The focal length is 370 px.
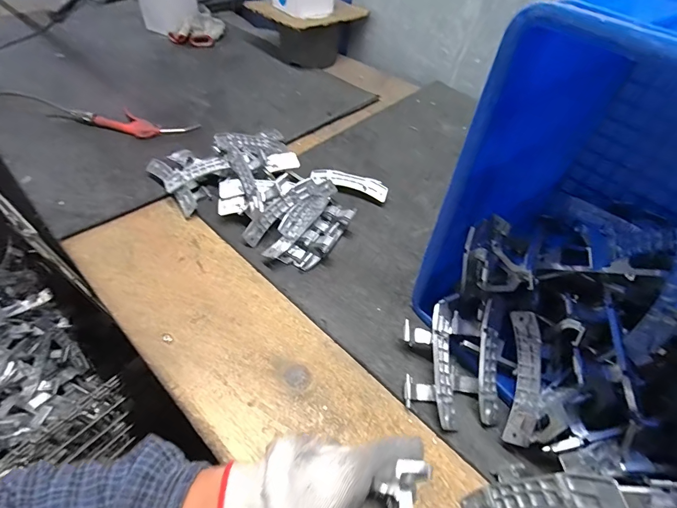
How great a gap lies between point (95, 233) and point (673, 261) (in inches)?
31.78

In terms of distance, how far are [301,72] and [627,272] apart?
3.155 ft

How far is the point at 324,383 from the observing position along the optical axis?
0.48 metres

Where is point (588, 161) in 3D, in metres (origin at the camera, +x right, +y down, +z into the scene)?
(0.368, -0.136, 0.542)

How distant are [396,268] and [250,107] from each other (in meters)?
0.61

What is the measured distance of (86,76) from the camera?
94.7cm

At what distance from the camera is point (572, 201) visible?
0.52 metres

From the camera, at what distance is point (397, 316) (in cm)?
55.7

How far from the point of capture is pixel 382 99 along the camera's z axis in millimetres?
995

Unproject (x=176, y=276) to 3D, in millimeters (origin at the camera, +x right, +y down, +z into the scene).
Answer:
(-256, 35, 581)

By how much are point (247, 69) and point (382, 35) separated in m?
0.42

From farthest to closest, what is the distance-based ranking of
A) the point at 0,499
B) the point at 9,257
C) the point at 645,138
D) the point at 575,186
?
the point at 9,257, the point at 575,186, the point at 645,138, the point at 0,499

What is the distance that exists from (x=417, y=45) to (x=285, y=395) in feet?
3.41

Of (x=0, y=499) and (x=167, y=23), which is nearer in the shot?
(x=0, y=499)

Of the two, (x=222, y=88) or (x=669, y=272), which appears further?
(x=222, y=88)

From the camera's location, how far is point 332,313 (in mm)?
548

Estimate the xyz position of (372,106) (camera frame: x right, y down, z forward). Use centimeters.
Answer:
(9.0, -38.8, 96.7)

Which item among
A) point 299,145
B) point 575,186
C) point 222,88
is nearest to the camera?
point 575,186

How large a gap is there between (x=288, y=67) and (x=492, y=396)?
3.375 feet

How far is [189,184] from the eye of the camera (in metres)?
0.67

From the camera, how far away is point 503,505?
0.36m

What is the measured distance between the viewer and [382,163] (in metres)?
0.83

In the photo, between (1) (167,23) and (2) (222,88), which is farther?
(1) (167,23)
